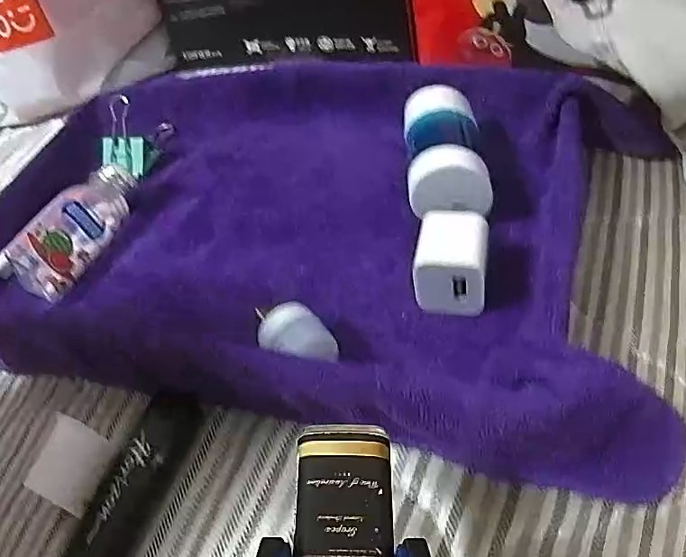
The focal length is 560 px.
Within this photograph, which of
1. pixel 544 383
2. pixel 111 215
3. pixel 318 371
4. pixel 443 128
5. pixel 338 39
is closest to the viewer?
pixel 544 383

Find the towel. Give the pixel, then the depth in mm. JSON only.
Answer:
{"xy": [297, 233], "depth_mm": 263}

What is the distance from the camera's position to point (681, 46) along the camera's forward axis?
188 mm

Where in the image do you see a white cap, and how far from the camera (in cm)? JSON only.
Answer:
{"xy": [449, 183], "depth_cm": 22.7}

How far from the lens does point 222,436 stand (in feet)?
0.65

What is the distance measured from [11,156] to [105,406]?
14.16 inches

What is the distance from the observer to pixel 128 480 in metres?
0.18

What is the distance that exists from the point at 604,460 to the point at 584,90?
188 millimetres

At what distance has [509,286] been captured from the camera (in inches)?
8.52

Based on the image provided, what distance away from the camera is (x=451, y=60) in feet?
1.13

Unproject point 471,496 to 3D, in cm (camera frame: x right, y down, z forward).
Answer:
(4.2, 6.8, 16.4)

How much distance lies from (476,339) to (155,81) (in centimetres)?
29.2

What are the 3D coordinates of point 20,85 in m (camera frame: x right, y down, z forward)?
(-0.288, -0.195, 0.429)

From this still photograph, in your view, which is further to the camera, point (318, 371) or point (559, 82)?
point (559, 82)

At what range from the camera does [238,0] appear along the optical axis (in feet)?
1.27

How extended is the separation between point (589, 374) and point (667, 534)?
2.51 inches

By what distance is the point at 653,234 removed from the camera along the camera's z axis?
233 mm

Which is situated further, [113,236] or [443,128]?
[113,236]

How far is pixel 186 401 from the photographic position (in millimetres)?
201
